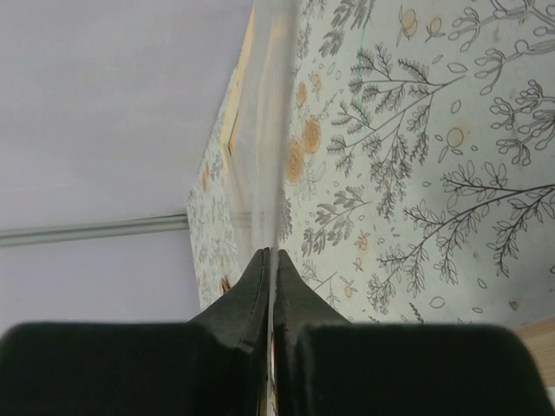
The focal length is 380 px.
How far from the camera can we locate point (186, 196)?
83.9 cm

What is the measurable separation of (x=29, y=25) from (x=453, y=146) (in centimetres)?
39.9

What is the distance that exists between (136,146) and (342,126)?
1.437 feet

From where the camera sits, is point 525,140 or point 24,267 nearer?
point 525,140

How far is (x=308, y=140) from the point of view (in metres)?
0.305

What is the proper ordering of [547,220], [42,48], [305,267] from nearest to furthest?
[547,220] < [305,267] < [42,48]

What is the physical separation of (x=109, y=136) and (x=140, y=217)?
1.215 ft

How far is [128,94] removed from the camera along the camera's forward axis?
0.481 meters

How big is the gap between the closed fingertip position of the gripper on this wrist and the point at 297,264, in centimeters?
19.6

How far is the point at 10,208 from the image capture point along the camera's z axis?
2.302ft

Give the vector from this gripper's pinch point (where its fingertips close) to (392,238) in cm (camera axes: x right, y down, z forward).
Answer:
(6.9, -0.2, 6.9)

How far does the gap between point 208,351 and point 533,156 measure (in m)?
0.151

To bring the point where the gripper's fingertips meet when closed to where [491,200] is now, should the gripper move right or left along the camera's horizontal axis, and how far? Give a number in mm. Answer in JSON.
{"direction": "right", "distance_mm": 92}

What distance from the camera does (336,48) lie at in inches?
10.07

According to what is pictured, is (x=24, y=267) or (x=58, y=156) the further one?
(x=24, y=267)

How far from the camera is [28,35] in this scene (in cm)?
36.7

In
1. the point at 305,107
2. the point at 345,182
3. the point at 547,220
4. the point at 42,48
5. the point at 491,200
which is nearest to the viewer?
the point at 547,220

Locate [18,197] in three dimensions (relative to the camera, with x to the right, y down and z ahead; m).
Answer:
(-0.467, -0.020, 0.665)

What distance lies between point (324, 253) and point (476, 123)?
0.158 m

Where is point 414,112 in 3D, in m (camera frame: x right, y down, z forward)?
(0.071, -0.050, 0.194)

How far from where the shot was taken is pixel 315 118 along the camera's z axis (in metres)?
0.292

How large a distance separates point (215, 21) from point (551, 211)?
375mm

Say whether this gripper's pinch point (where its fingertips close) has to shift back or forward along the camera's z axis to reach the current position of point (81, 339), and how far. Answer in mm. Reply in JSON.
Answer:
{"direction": "back", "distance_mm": 117}

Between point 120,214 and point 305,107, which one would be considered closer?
point 305,107

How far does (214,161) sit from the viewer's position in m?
0.606

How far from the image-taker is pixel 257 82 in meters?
0.400

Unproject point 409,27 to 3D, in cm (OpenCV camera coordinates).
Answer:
(6.8, -9.3, 19.3)
